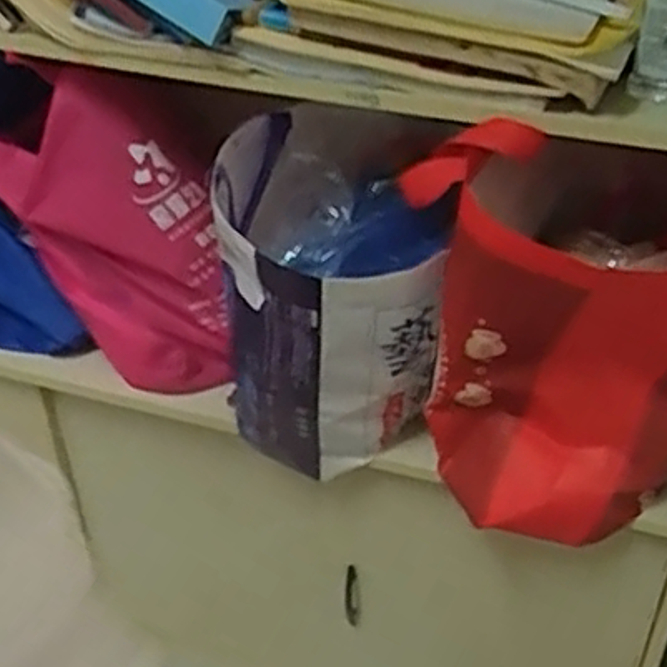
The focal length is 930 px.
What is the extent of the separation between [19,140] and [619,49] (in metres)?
0.660

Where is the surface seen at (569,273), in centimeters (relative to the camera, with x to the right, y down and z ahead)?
(19.5, -4.9, 76.2)

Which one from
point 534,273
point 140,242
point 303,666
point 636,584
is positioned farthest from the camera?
point 303,666

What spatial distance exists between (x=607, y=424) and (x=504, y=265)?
227mm

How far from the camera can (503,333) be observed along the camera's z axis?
848 millimetres

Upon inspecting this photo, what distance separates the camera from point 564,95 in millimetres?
835

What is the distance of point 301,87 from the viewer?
0.920 meters

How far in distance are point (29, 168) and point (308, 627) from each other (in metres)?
0.665

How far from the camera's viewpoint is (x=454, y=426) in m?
0.955

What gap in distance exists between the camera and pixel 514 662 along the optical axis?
111.7cm

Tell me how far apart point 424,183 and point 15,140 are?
50.2 centimetres

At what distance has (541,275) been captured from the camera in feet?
2.559

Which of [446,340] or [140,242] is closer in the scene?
[446,340]

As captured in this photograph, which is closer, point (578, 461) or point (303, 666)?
point (578, 461)

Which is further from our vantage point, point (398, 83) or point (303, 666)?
point (303, 666)

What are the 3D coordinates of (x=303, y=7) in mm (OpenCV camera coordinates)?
(-24, -294, 904)

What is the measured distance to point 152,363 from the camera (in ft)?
3.674

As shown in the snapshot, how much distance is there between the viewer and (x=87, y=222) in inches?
43.66

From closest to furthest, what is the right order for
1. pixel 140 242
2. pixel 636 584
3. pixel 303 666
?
pixel 636 584 < pixel 140 242 < pixel 303 666

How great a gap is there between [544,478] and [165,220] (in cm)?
51.1

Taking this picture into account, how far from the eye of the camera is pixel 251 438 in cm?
105.4

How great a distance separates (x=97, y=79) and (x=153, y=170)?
0.105 metres

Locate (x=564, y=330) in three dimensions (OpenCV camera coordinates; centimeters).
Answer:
(20.7, -0.3, 82.1)
